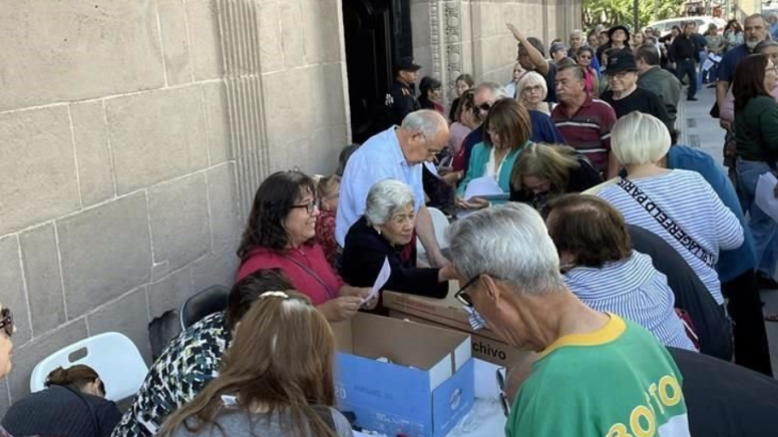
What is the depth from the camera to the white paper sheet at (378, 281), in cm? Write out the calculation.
Opposite edges: (388, 259), (366, 305)
Real size across the view: about 19.1 cm
Apparent size = sqrt((388 - 366)^2 + (305 - 259)^2) = 51 px
Focal length: about 810 px
Distance = focal length * real size / apparent size = 810 * 19.1 / 51 = 303.4 cm
